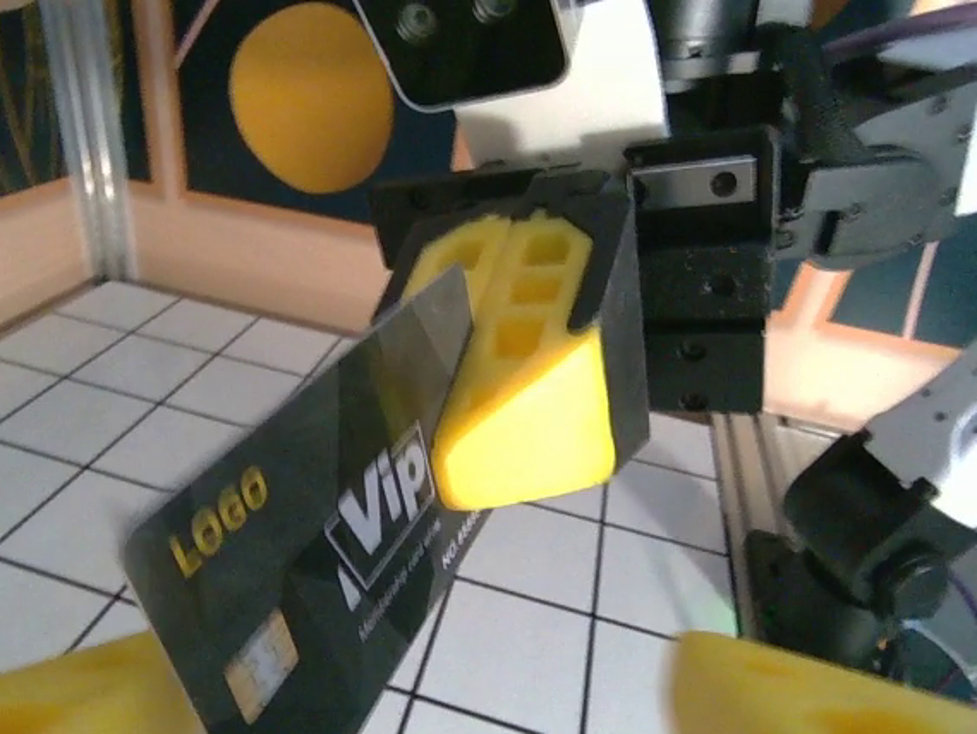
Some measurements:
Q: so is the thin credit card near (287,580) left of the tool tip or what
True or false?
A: true
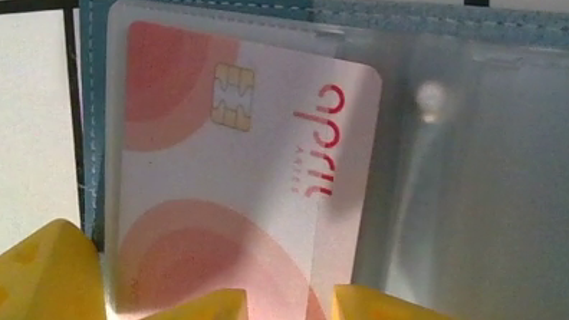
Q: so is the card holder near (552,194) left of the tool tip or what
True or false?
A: false
